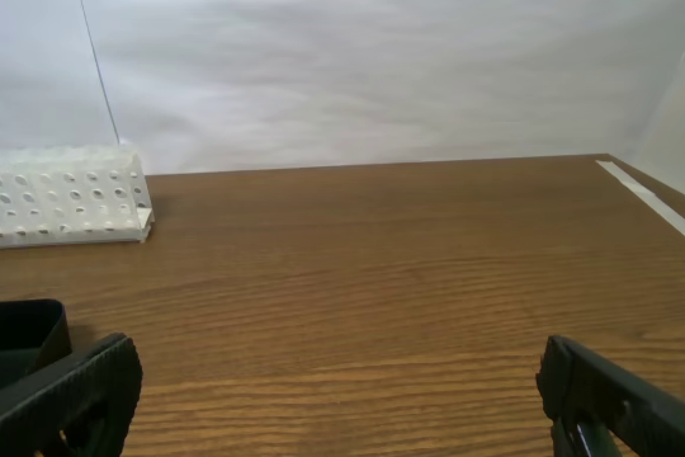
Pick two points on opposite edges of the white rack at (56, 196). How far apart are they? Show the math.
True size ≈ 10.0 cm
Edges: (40, 148), (46, 243)
Size in pixels = √((46 − 40)² + (243 − 148)²) = 95 px
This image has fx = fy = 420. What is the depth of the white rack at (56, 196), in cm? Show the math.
Distance = focal length × true size / size in pixels = 420 × 10.0 / 95 = 44.2 cm
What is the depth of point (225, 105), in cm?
57.0
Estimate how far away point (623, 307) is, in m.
0.381
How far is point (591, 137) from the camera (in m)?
0.689
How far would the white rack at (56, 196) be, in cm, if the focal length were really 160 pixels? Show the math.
Distance = focal length × true size / size in pixels = 160 × 10.0 / 95 = 16.8 cm
